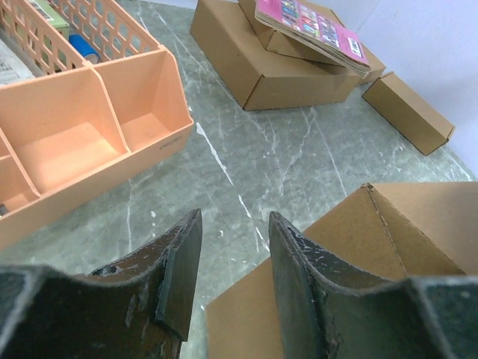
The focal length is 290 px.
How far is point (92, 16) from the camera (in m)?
0.34
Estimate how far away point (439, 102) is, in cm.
70.8
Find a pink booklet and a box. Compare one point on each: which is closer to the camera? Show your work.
Pink booklet: at (301, 19), depth ≈ 45.0 cm
Box: at (393, 100), depth ≈ 58.4 cm
Comparison: 45.0 < 58.4
Closer to the camera: pink booklet
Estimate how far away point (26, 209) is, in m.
0.20
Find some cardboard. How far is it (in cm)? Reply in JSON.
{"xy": [274, 41], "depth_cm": 42.3}
